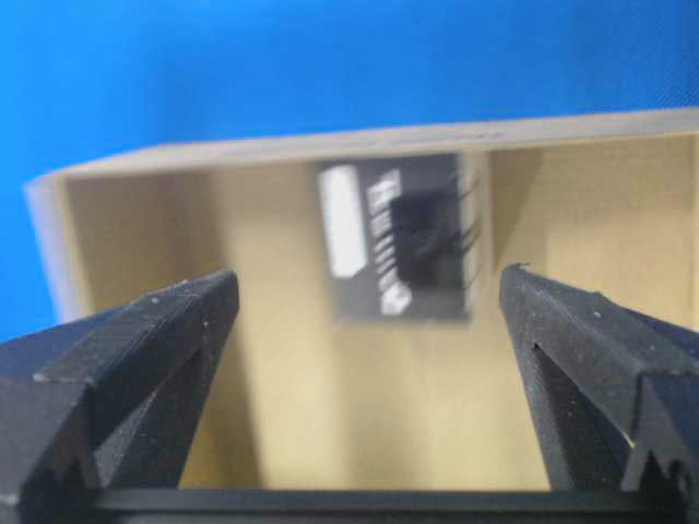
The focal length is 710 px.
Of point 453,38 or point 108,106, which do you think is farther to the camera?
point 108,106

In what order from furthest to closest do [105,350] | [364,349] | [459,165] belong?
[364,349]
[459,165]
[105,350]

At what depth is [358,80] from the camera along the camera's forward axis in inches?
10.49

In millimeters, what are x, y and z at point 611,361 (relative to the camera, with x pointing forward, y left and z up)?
(98, -37, -12)

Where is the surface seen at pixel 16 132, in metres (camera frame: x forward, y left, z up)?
(0.321, 0.149, 0.063)

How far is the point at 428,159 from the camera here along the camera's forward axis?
21.5 centimetres

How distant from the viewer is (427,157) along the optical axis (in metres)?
0.215

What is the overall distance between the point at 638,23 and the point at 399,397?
172mm

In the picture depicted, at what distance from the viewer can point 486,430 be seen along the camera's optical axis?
0.991 ft

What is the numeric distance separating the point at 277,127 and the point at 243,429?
0.481ft

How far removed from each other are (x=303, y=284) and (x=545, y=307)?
184mm

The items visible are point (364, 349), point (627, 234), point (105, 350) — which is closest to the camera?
point (105, 350)

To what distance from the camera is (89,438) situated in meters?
0.085

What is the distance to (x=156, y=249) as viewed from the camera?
29.1cm

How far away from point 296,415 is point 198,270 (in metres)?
0.081

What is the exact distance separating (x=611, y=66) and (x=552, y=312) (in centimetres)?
14.8

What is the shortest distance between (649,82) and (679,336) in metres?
0.162

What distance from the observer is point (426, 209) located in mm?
221

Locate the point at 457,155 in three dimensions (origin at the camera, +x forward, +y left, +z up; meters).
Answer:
(0.213, -0.034, 0.035)

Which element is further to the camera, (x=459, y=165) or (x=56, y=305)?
(x=56, y=305)

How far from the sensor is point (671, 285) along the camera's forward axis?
25.8 cm

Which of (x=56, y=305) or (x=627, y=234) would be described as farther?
(x=56, y=305)

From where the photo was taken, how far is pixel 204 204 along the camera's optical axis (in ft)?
0.997
